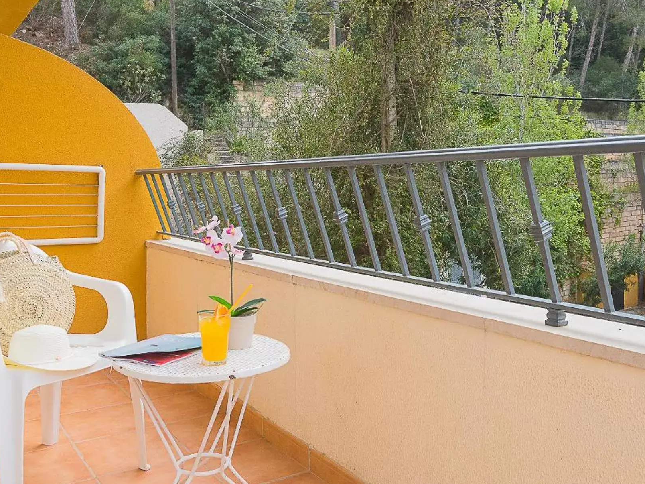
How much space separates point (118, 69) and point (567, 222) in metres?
12.7

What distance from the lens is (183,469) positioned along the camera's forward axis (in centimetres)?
239

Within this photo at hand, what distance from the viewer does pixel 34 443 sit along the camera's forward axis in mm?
2897

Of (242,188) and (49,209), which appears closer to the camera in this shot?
(242,188)

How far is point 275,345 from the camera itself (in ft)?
7.27

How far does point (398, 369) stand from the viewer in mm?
2087

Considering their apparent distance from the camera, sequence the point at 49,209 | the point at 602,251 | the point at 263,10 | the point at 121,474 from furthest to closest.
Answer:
the point at 263,10 > the point at 49,209 > the point at 121,474 > the point at 602,251

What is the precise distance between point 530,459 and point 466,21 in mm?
7453

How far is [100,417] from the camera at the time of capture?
3.22 meters

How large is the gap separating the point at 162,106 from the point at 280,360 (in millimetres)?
16275

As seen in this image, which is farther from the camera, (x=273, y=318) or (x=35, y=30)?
(x=35, y=30)

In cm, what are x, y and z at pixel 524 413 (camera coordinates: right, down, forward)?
(48, 41, 168)

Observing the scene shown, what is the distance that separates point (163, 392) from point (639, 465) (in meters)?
2.60

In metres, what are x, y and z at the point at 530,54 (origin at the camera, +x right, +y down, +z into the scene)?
(4.43, -4.01, 14.61)

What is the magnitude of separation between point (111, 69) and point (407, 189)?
1364 cm

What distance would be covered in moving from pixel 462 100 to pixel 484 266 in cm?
271

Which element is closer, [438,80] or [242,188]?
[242,188]

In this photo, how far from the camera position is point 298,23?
1916 cm

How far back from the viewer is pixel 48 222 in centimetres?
393

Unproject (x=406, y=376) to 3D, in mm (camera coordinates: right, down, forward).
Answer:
(248, 393, 2052)

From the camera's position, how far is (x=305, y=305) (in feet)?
8.35

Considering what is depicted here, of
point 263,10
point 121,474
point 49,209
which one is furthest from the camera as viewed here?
point 263,10

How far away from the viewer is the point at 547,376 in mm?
1614
